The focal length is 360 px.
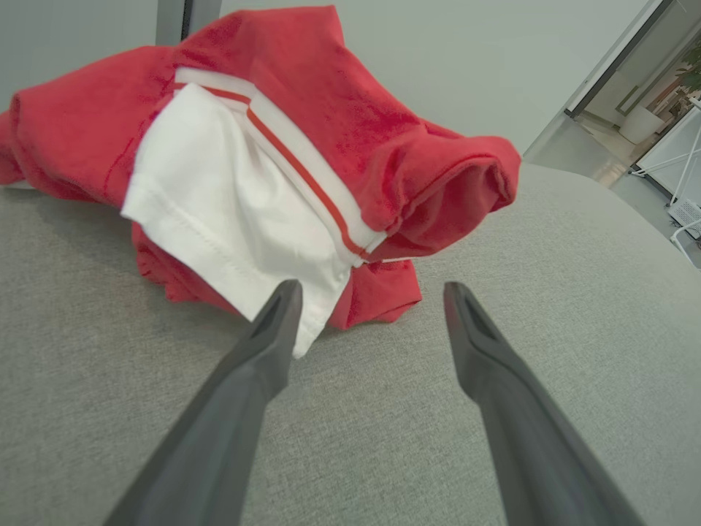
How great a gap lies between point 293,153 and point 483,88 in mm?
849

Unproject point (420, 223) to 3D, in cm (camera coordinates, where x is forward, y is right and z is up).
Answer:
(14.2, 2.8, 1.6)

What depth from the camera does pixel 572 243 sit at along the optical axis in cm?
44.7

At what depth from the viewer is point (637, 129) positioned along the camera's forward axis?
3597 mm

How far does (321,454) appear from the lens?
17.4 cm

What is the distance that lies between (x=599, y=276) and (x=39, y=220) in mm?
527

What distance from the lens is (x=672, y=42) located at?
10.387ft

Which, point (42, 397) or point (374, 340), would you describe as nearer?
point (42, 397)

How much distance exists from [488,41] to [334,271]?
81.8cm

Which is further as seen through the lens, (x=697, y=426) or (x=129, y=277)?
(x=697, y=426)

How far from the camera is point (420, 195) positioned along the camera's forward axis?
127 mm

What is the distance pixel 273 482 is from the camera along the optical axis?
0.16m

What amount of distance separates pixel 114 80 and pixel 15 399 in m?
0.16

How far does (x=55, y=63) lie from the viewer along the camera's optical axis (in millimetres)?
483

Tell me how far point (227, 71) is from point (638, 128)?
15.620 feet

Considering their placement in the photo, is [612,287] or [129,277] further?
[612,287]

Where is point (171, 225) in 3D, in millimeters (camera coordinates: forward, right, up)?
(139, -69, 14)

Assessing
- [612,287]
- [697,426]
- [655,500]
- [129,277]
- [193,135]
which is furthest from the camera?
[612,287]

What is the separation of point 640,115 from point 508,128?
378.0cm

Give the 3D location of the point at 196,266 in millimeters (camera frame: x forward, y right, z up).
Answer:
(142, -60, -1)

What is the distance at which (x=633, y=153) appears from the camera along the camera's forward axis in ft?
11.54

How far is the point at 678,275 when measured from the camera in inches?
22.49

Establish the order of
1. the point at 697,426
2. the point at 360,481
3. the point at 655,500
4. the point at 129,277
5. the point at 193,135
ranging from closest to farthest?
the point at 193,135, the point at 360,481, the point at 129,277, the point at 655,500, the point at 697,426
